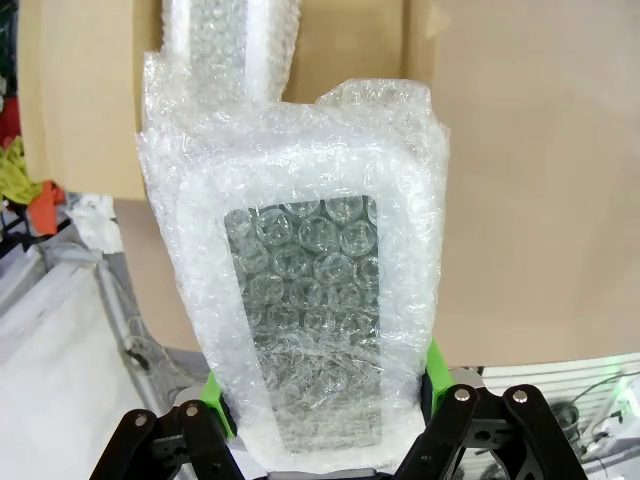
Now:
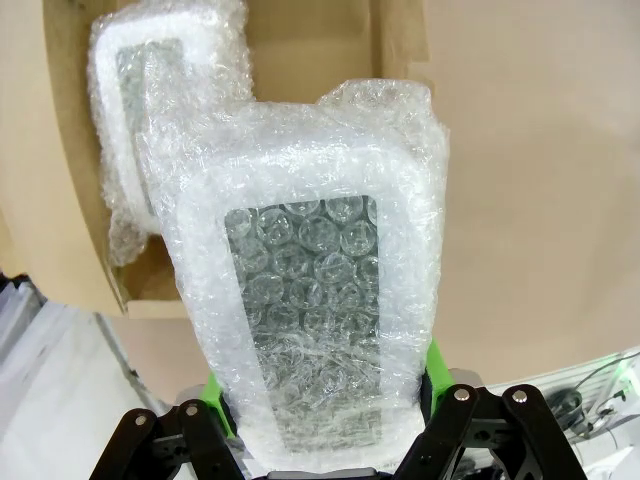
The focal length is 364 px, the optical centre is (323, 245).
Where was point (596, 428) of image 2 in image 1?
[589, 453]
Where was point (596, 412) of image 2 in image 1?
[591, 433]
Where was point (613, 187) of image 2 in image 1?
[617, 164]
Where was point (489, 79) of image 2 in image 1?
[501, 43]
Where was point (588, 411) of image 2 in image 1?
[583, 431]
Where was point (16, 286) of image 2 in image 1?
[25, 249]
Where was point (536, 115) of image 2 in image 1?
[543, 81]
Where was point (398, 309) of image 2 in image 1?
moved
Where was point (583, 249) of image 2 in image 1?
[588, 222]
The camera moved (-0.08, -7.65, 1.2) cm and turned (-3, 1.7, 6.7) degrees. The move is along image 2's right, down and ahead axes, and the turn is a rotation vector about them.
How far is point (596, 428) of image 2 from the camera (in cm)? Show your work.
In image 1: (589, 453)
Lens distortion: too large to triangulate
Depth ≈ 78.0 cm
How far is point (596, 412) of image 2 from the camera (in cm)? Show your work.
In image 1: (591, 433)
Lens distortion: too large to triangulate
Depth ≈ 73.1 cm
